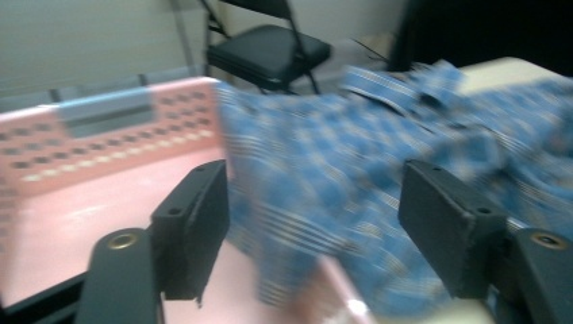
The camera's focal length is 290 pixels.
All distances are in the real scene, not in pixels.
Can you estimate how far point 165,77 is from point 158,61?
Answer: 37.7 centimeters
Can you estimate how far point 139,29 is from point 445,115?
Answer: 120.5 centimeters
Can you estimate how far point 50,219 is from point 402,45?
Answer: 149.6 centimeters
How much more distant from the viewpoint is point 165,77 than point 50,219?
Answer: 136.9 centimeters
